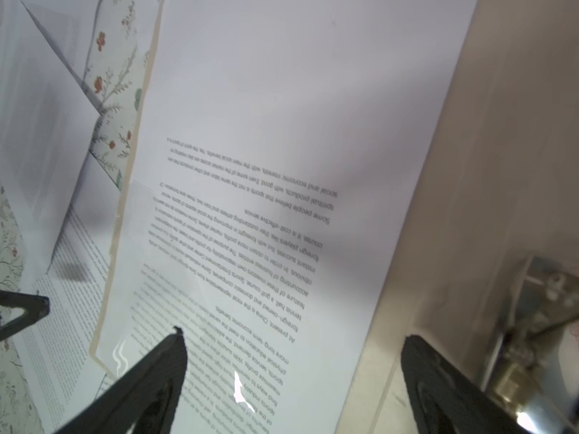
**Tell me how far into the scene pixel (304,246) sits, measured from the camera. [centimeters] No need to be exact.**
Roughly 13 centimeters from the viewpoint.

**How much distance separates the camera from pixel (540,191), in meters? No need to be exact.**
Roughly 0.09 meters from the viewpoint.

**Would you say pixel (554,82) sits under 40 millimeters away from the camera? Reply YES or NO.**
NO

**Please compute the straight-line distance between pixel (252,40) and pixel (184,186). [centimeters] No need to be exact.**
Straight line: 10 centimeters.

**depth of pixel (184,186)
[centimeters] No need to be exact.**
Roughly 18 centimeters from the viewpoint.

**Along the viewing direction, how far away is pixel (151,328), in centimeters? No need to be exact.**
Approximately 20 centimeters.

